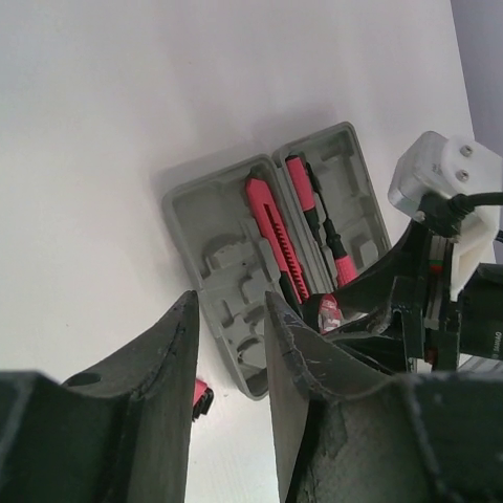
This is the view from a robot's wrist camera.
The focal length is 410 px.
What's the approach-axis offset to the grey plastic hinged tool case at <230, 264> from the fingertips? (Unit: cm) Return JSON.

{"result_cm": 13.8}

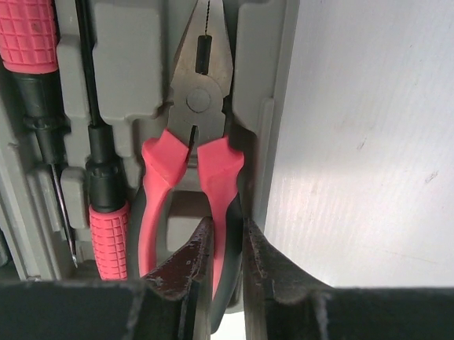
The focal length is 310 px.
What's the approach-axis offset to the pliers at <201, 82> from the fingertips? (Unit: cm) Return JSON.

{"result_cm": 2.9}

